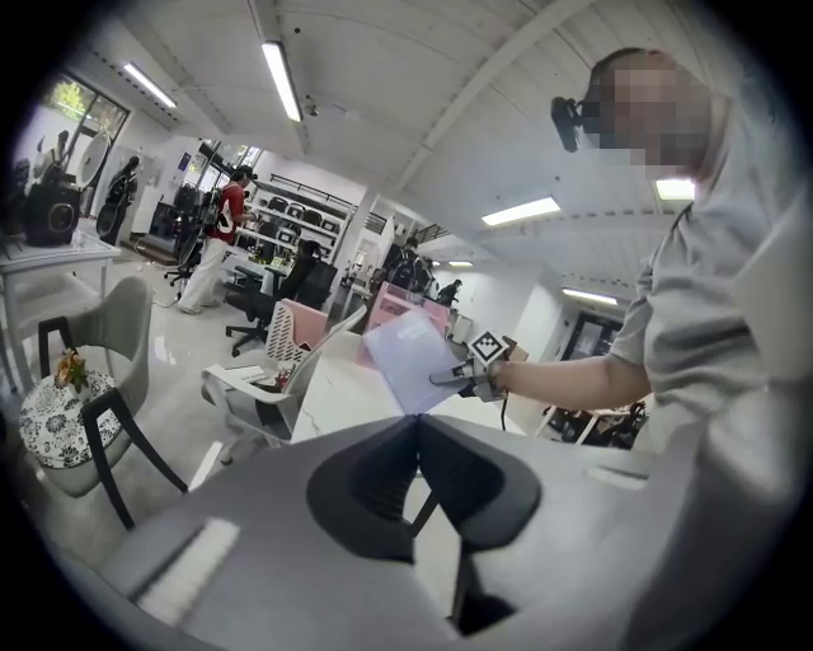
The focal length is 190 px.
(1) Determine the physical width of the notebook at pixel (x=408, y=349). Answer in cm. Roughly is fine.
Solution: 18 cm
